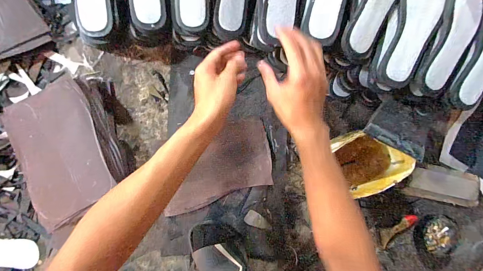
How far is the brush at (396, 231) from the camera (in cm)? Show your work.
Edge pixels: (380, 246), (417, 216)
Real size parallel to the image plane ≈ 12.1 cm
Size in pixels = √((417 − 380)² + (246 − 216)²) = 48 px
Focal length ≈ 240 px
Depth = focal length × real size ÷ size in pixels = 240 × 12.1 ÷ 48 = 60.5 cm
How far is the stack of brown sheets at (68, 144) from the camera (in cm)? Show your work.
Edge pixels: (49, 84), (93, 204)
Real size parallel to the image plane ≈ 27.0 cm
Size in pixels = √((93 − 49)² + (204 − 84)²) = 128 px
Depth = focal length × real size ÷ size in pixels = 240 × 27.0 ÷ 128 = 50.6 cm
